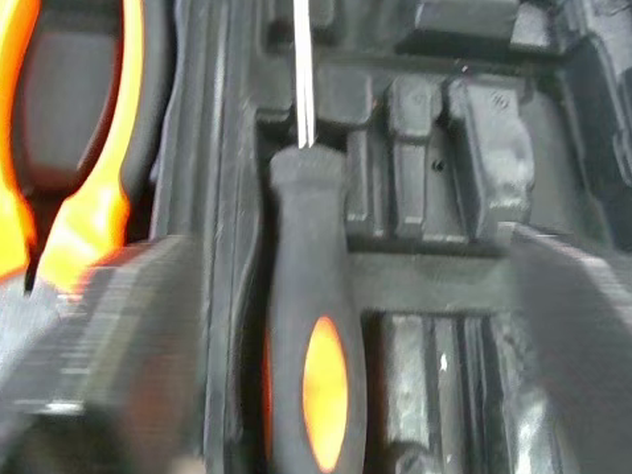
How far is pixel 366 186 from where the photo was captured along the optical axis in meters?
0.148

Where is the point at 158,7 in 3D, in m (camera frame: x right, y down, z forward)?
(-0.044, -0.065, 0.143)

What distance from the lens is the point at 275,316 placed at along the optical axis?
126mm

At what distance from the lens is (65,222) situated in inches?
4.83

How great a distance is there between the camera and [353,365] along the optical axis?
0.125 metres

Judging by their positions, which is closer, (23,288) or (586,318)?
(586,318)

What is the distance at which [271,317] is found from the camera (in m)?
0.127

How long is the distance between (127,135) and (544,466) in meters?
0.132

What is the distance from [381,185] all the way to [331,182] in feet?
0.062

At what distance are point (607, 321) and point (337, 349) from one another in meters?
0.065

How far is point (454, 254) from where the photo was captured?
0.503ft

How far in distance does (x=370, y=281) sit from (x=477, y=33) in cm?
9.2

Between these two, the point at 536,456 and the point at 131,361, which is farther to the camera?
the point at 536,456

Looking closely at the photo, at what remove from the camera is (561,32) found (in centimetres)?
18.1

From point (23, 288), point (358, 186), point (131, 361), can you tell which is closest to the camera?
point (131, 361)

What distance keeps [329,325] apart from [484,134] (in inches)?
2.98

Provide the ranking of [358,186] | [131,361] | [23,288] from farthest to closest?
[358,186], [23,288], [131,361]

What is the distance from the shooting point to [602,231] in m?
0.168

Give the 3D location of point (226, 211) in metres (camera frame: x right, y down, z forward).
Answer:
(-0.022, -0.006, 0.128)

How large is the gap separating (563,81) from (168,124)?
0.447 feet

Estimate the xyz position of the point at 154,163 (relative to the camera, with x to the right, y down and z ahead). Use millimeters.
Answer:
(-42, -19, 134)

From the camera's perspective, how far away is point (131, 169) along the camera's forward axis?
131mm

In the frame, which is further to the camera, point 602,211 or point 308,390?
point 602,211
